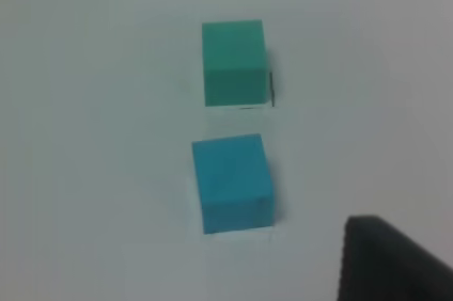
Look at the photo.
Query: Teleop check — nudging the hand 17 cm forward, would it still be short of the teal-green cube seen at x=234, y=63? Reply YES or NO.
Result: YES
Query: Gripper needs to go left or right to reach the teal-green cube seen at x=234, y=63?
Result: Should be right.
